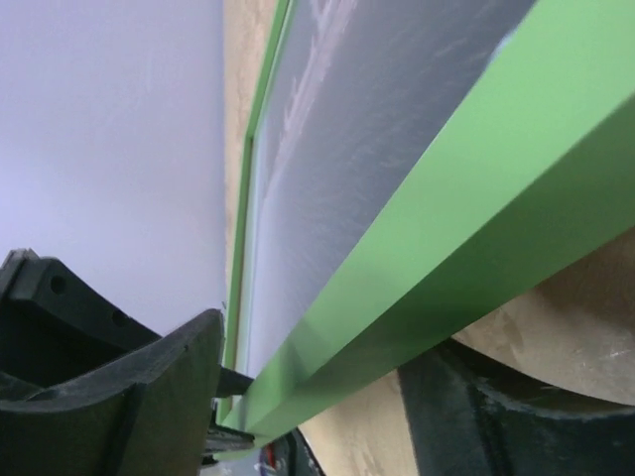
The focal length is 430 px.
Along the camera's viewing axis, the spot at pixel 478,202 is 0.07 meters out.
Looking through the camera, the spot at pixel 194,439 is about 0.11 meters away.
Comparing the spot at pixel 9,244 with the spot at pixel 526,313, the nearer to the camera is the spot at pixel 526,313.
